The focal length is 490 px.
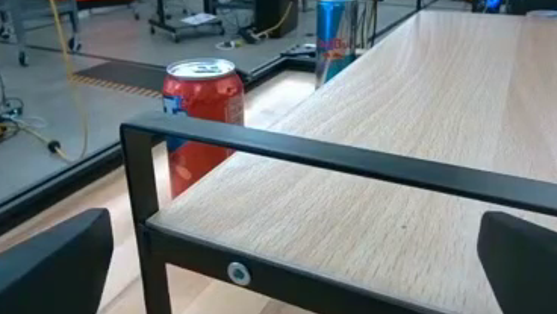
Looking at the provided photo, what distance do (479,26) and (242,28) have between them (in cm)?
450.7

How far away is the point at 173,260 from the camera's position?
0.527 feet

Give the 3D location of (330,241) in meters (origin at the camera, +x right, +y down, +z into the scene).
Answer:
(0.015, 0.025, 0.148)

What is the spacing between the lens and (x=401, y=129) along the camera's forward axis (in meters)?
0.222

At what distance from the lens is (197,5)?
17.875 ft

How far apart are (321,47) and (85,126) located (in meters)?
2.496

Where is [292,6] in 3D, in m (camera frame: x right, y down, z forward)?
(0.137, -1.498, 4.875)

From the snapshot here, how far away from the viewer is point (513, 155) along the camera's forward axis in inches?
7.67

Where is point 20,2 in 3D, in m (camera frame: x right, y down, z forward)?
(-2.380, -1.423, 4.339)

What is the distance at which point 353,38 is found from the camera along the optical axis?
639 millimetres

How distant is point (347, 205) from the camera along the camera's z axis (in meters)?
0.165

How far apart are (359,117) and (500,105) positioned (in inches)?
2.78

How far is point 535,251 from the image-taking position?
0.092 meters

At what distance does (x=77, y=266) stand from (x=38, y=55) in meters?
4.758

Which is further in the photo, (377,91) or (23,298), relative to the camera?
(377,91)

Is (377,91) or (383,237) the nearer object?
(383,237)

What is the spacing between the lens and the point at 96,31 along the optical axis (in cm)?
498.7

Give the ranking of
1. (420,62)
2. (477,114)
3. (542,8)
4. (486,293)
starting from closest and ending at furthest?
(486,293), (477,114), (420,62), (542,8)

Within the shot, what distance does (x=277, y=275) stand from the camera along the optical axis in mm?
139

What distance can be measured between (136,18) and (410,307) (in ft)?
18.690

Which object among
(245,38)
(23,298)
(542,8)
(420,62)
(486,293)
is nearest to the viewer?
(23,298)

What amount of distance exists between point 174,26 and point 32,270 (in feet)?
16.442

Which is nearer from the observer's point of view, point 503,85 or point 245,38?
point 503,85
